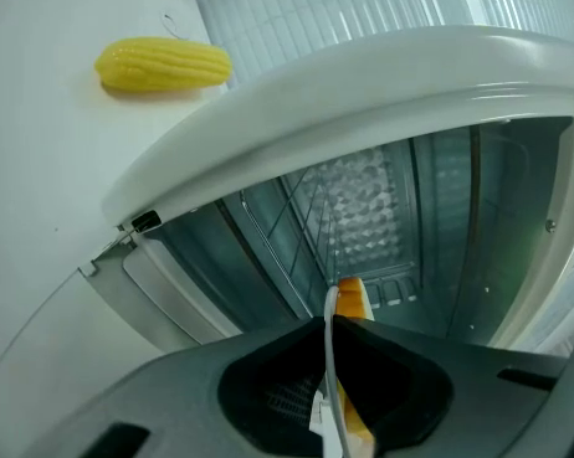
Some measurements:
Measured from the camera, the plate at (x=331, y=339) sits behind the surface at (x=191, y=183) by 1.4 in.
Measured from the camera, the surface at (x=401, y=202) is 11.1 in away.
From the viewpoint of this photo, the surface at (x=277, y=153) is 2.0 in away.
In the real scene, the plate at (x=331, y=339) and the surface at (x=303, y=216) are separated by 10.2 in, point to point.
The range from the camera to the surface at (x=303, y=216) is 13.4 in.
